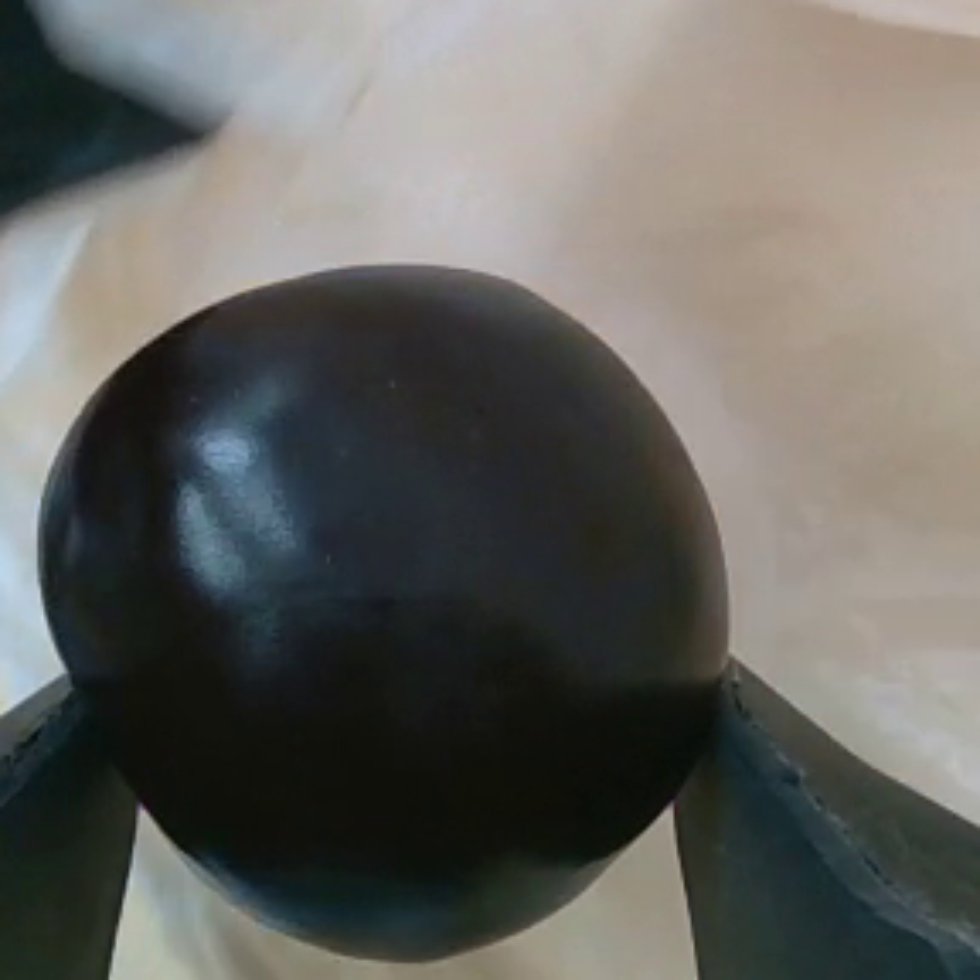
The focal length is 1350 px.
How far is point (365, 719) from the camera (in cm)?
11.2
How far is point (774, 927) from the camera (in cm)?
10.4
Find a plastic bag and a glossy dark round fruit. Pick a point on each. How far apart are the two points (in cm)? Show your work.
Plastic bag: at (913, 56), depth ≈ 26.8 cm
Glossy dark round fruit: at (386, 583), depth ≈ 11.1 cm
Difference in the image plane ≈ 13.7 cm
Depth difference = 26.8 - 11.1 = 15.7 cm
Straight-line distance = sqrt(difference in the image plane^2 + depth difference^2) = sqrt(13.7^2 + 15.7^2) = 20.8 cm
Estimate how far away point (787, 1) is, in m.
0.281
